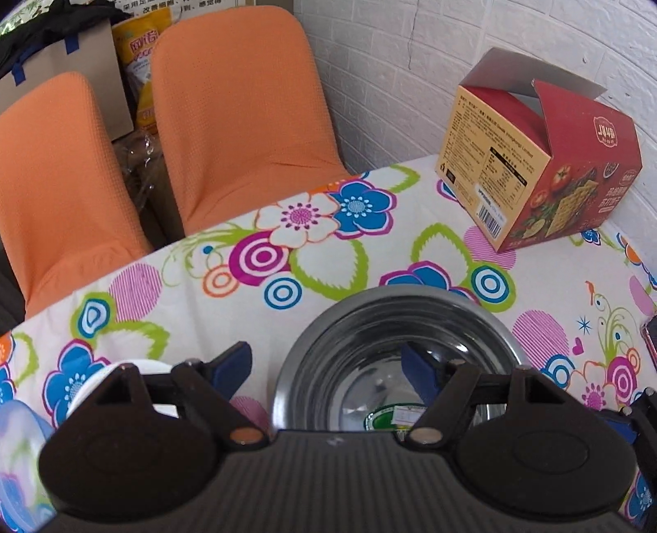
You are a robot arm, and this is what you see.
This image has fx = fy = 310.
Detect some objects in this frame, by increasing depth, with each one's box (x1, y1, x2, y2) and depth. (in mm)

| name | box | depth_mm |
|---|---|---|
| metal bowl | [273, 285, 527, 431] | 145 |
| brown cardboard box | [436, 48, 642, 251] | 182 |
| orange chair | [152, 6, 349, 235] | 576 |

